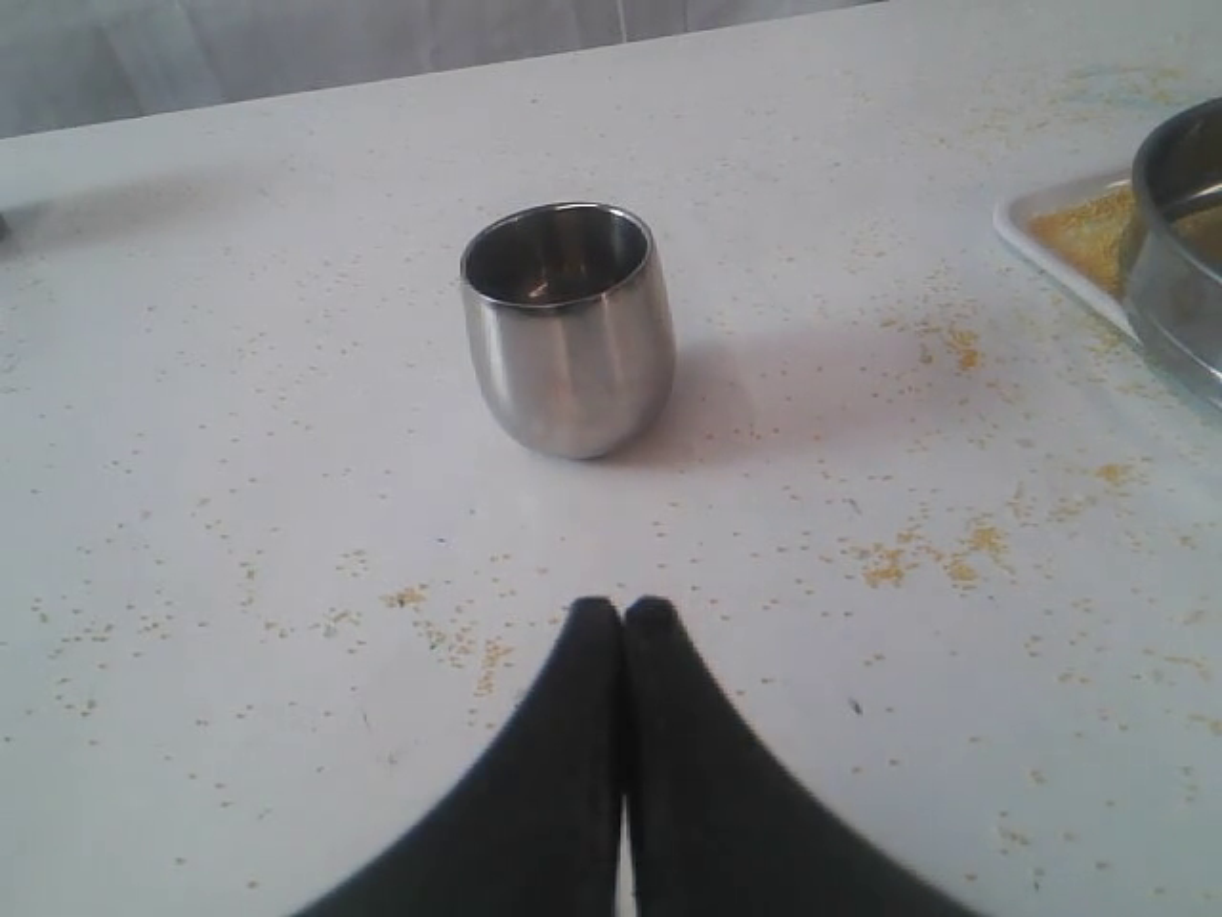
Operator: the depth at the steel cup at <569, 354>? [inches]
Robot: Roughly 12.3 inches.
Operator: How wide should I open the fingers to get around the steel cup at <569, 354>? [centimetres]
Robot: Something like 7.1 centimetres.
